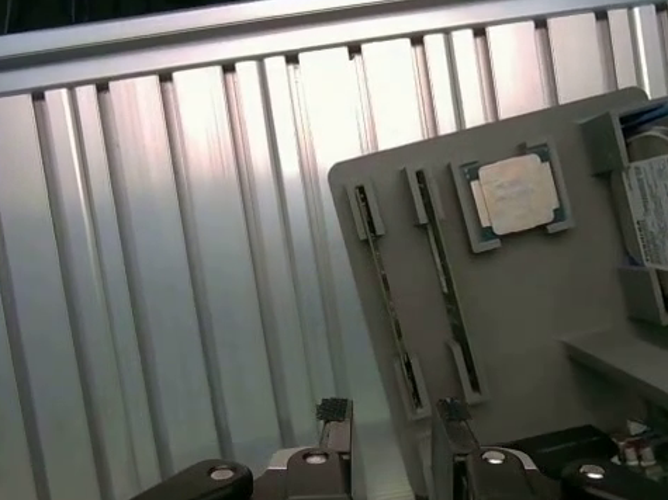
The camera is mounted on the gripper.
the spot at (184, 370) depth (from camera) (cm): 35.7
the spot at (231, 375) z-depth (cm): 35.6
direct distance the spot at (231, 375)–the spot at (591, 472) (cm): 28.3
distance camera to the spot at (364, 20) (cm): 34.9
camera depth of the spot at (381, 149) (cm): 34.2
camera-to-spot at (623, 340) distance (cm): 31.2
